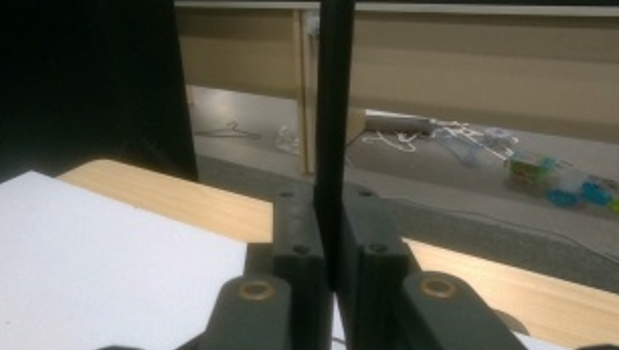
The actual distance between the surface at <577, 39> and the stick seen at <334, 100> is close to 1.333 m.
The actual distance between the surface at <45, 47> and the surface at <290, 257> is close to 1.017 m.
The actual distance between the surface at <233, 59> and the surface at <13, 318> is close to 1.489 m.
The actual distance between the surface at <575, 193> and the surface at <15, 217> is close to 1.713 m.
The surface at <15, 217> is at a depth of 0.438 m.
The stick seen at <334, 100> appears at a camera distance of 0.087 m.
